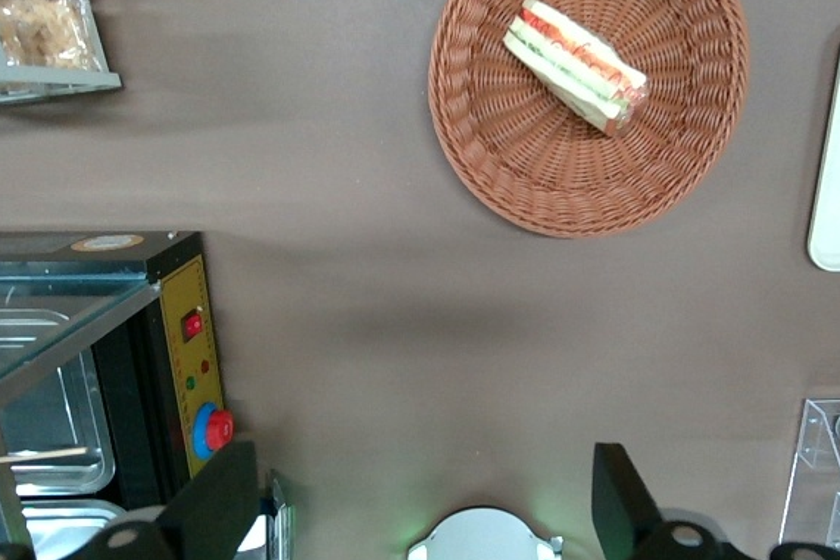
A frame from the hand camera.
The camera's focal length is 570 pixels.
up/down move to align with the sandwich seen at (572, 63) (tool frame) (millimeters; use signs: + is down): -170
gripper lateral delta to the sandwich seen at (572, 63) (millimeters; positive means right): 100
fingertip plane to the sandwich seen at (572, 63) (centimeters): 35.0
